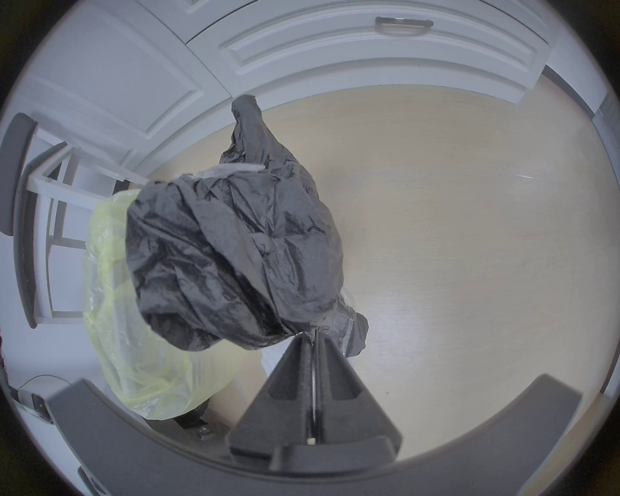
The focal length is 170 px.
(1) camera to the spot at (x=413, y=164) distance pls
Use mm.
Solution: Roughly 252 mm
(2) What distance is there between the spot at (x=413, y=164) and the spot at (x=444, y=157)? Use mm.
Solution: Roughly 70 mm
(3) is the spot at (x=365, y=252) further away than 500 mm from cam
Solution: No
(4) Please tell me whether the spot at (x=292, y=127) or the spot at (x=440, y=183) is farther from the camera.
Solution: The spot at (x=292, y=127)
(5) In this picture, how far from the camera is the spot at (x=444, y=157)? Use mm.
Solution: Roughly 235 mm
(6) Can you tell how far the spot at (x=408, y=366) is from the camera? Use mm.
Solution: Roughly 216 mm
